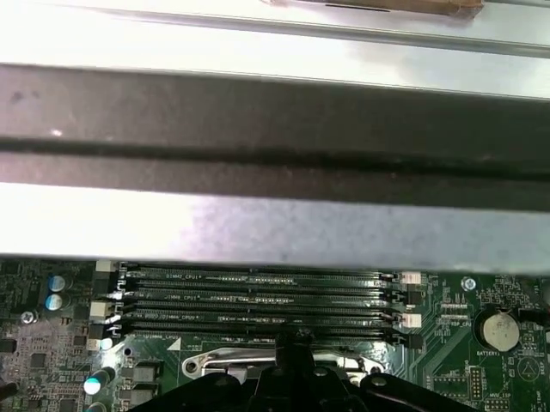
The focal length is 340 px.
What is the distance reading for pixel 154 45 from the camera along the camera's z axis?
20.8 centimetres

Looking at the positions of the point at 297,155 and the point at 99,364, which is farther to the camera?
the point at 99,364

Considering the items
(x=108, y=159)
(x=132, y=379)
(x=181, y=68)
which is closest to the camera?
(x=108, y=159)

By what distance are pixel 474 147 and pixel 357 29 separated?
0.214 m

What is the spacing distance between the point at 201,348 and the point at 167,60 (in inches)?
6.63

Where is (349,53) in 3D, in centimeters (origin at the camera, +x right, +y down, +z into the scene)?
(4.7, -9.9, 21.3)

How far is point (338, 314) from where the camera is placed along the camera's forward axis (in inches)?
7.03

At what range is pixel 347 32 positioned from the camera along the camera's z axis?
0.215m

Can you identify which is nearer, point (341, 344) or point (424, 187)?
point (424, 187)

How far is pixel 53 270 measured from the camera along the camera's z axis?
17.4cm

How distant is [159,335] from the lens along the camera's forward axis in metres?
0.173

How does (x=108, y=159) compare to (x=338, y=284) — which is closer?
(x=108, y=159)

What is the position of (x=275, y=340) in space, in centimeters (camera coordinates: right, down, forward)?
(0.1, 6.7, 17.4)

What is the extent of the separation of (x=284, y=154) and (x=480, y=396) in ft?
0.687

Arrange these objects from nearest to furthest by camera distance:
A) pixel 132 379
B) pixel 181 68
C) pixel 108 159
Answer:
pixel 108 159
pixel 132 379
pixel 181 68

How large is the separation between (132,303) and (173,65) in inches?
5.54

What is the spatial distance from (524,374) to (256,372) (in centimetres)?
14.5

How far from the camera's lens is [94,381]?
16.0 cm

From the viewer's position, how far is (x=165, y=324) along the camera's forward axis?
173mm

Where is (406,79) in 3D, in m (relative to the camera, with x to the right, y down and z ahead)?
(0.083, -0.082, 0.212)

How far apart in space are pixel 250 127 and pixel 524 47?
0.265 meters

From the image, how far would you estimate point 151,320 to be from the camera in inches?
6.80

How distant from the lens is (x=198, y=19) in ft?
0.697
